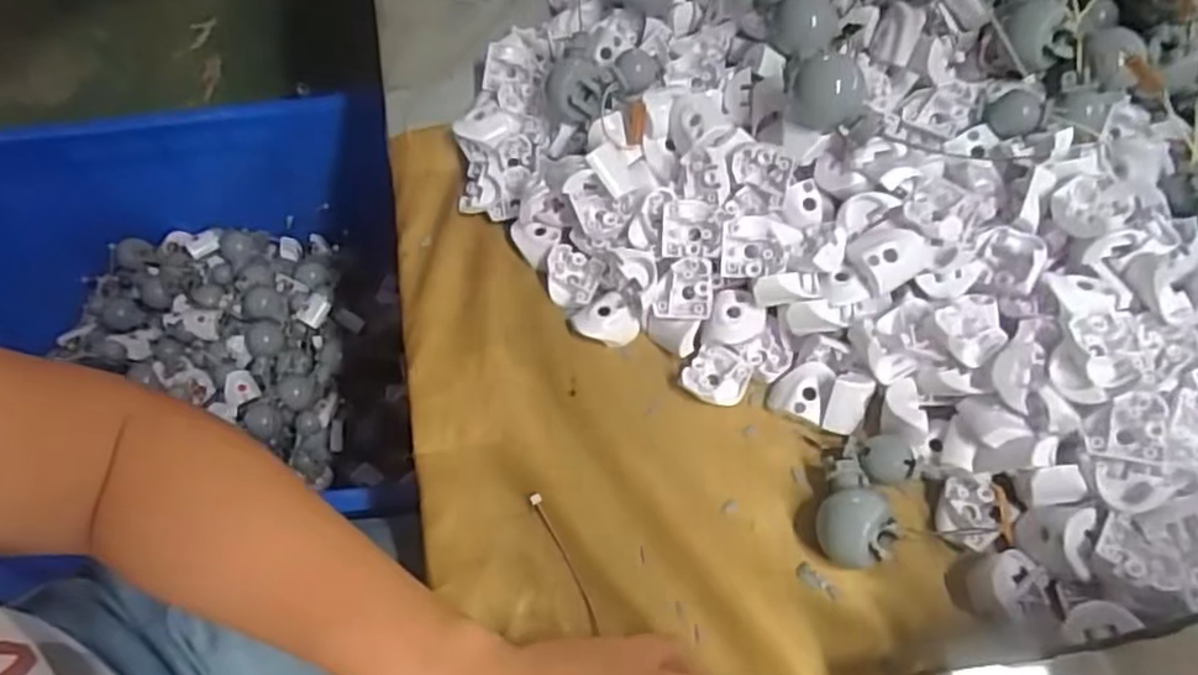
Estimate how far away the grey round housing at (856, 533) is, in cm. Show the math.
Endpoints: (814, 528), (897, 528)
Physical size ≈ 3.9 cm
Apparent size = 897 - 814 = 83 px
Focal length ≈ 780 px
Depth = focal length · physical size / apparent size = 780 · 3.9 / 83 = 36.7 cm
